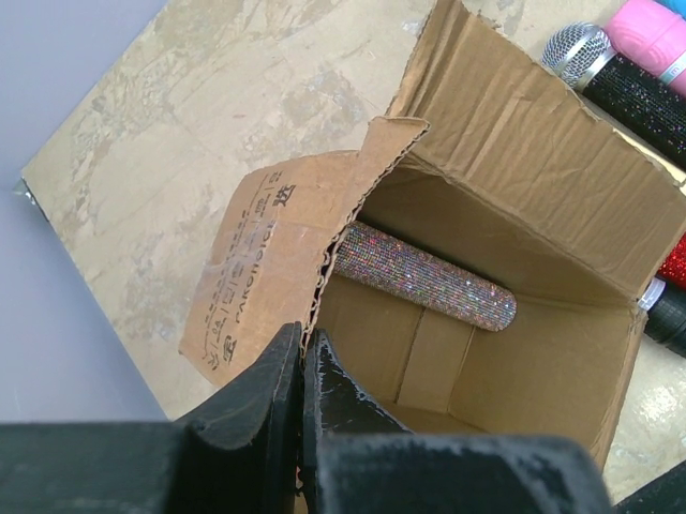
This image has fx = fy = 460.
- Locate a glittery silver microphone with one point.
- [428, 276]
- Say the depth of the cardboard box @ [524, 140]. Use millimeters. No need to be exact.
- roughly 215 millimetres
